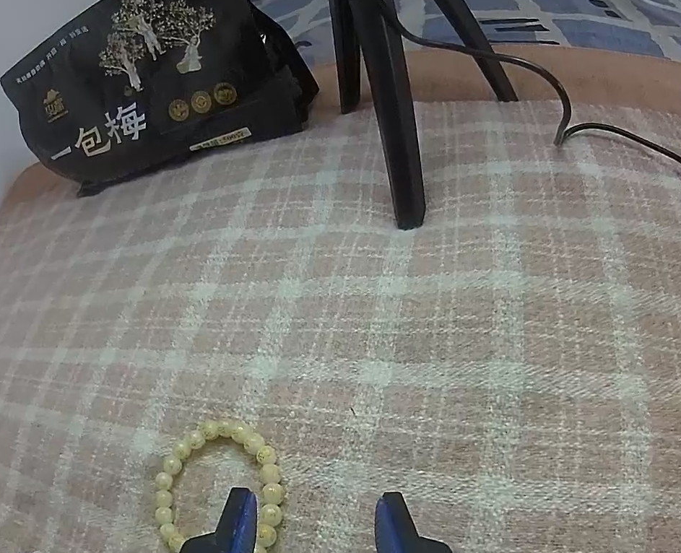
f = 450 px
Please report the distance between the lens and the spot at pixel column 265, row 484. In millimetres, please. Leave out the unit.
139
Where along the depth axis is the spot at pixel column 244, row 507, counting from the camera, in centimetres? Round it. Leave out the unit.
9
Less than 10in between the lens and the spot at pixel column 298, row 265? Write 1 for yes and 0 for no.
1
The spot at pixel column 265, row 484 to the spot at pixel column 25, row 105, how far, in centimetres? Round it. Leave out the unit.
37
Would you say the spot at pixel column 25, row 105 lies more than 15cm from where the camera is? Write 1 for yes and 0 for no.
1
